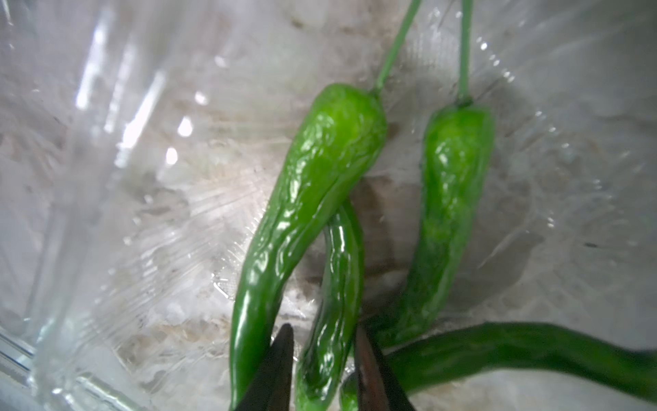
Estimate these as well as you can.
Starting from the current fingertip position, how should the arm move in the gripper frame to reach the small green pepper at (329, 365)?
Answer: Right by 2 mm / down by 3 mm / back by 10 mm
